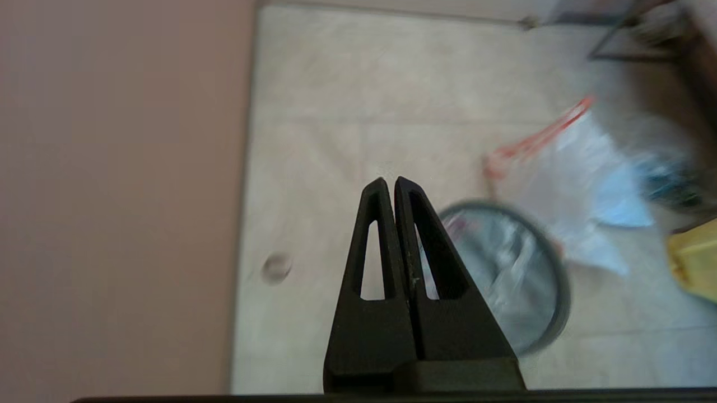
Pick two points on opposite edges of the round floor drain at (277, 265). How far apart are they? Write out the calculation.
Real size ~ 7.5 cm
Edges: (268, 283), (284, 253)
Size in pixels = sqrt((284 - 268)**2 + (283 - 253)**2) = 34 px
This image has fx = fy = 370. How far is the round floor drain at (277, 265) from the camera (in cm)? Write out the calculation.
Distance from the camera = focal length * real size / size in pixels = 370 * 7.5 / 34 = 81.6 cm
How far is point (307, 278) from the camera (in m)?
0.813
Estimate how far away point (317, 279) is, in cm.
81.5
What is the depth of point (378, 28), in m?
1.259
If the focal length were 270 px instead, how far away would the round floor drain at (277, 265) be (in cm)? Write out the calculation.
Distance from the camera = focal length * real size / size in pixels = 270 * 7.5 / 34 = 59.6 cm
